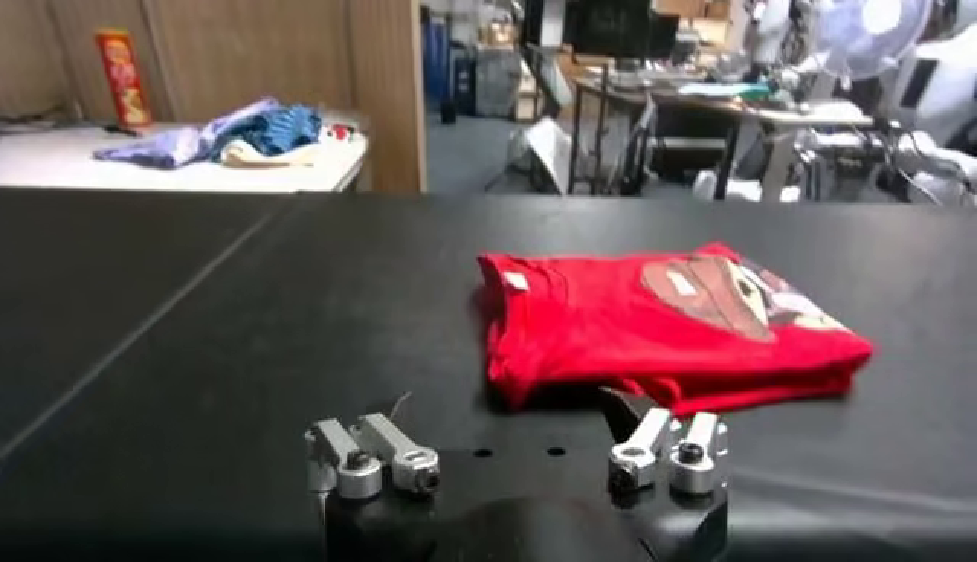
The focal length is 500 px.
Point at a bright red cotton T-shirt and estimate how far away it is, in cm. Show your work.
Position in the image: (687, 329)
Opposite edges: (489, 338), (840, 324)
Size in the image = √((840 − 489)² + (338 − 324)²) = 351 px
True size ≈ 27.4 cm
Distance from the camera = focal length × true size / size in the image = 500 × 27.4 / 351 = 39.0 cm
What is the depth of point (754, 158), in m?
3.007
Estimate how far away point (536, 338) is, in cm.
36.2
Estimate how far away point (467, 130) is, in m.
5.586
